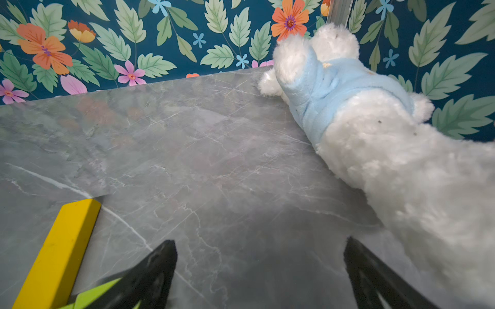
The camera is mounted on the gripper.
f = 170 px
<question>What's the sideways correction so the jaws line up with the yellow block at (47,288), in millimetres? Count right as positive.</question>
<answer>-164</answer>
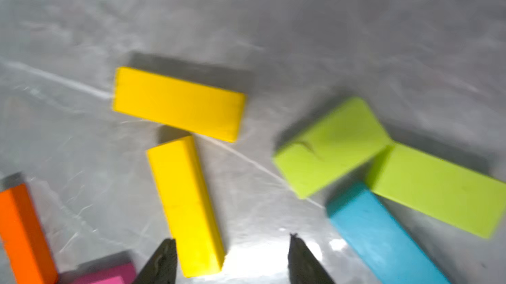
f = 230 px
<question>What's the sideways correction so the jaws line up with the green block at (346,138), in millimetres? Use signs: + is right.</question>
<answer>71</answer>
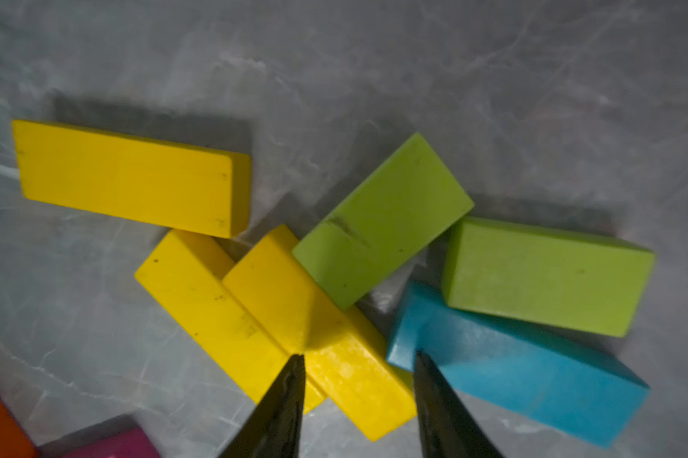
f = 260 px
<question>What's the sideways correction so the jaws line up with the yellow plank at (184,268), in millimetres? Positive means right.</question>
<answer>-69</answer>
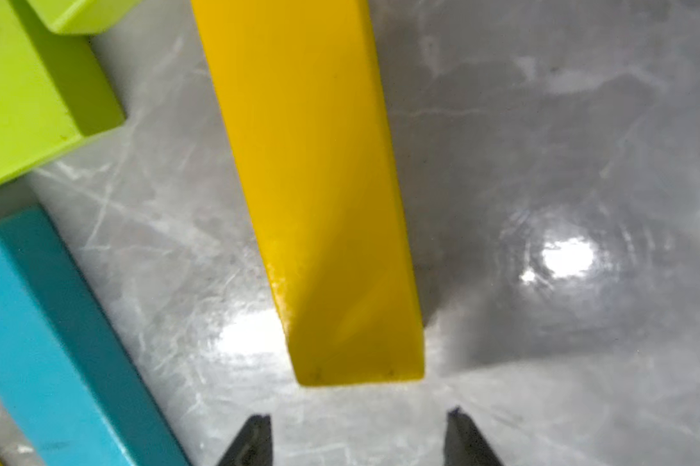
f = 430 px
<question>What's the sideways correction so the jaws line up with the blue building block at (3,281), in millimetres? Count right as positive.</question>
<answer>-81</answer>
